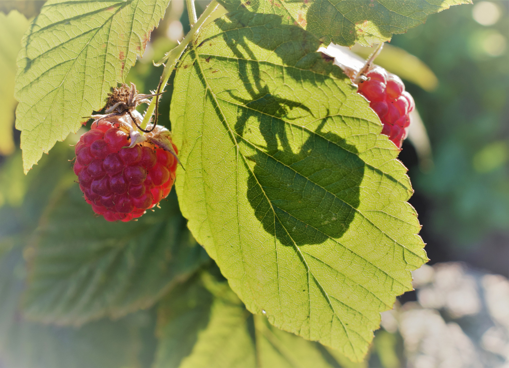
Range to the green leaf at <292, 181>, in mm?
83 millimeters.
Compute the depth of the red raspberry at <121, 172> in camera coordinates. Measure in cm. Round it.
9 centimeters.
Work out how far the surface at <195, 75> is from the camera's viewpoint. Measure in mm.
82 millimeters.
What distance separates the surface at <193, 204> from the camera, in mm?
89 millimeters.
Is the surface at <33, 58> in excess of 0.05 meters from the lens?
Yes.
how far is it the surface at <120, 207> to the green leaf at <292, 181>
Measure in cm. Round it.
4 centimeters.
